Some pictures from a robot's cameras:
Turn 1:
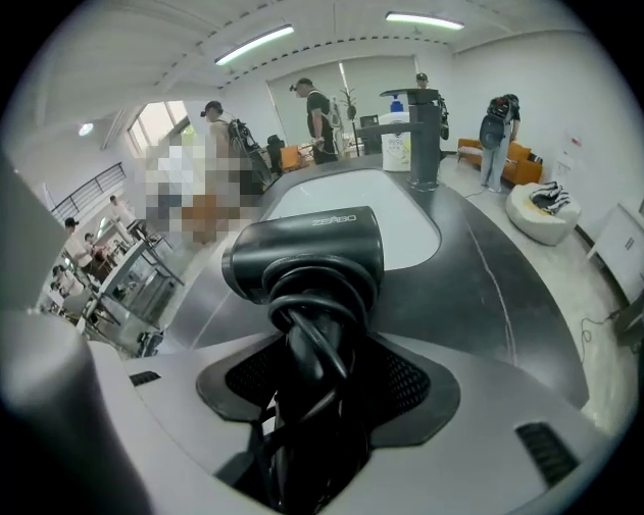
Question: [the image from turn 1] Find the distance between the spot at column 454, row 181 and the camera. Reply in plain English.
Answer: The spot at column 454, row 181 lies at roughly 69.6 in from the camera.

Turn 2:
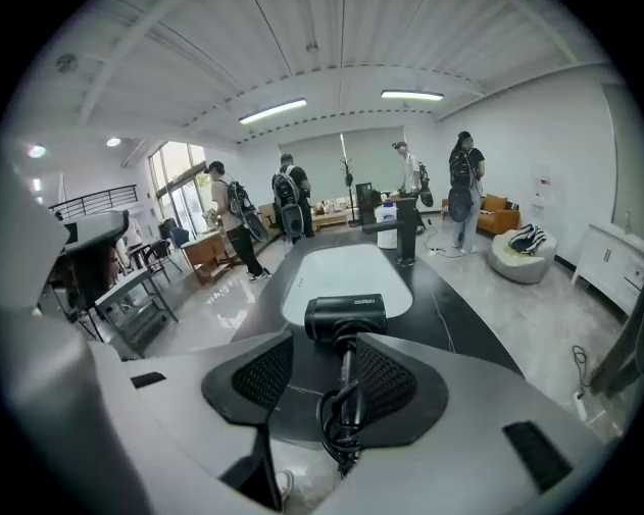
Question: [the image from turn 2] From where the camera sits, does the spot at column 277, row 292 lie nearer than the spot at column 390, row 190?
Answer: yes

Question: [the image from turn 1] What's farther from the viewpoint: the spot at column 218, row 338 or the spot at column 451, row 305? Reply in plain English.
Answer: Of the spot at column 218, row 338 and the spot at column 451, row 305, the one farther from the camera is the spot at column 218, row 338.

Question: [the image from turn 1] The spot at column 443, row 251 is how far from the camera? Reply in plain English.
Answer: The distance from the camera to the spot at column 443, row 251 is 6.0 in.

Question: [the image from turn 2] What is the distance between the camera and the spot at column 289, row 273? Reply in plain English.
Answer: In camera coordinates, the spot at column 289, row 273 has a depth of 20.9 in.

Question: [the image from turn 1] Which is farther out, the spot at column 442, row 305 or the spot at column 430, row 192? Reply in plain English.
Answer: Of the spot at column 442, row 305 and the spot at column 430, row 192, the more distant from the viewpoint is the spot at column 430, row 192.

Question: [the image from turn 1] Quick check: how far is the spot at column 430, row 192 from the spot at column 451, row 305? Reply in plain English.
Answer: The vector from the spot at column 430, row 192 to the spot at column 451, row 305 has a length of 9.3 in.

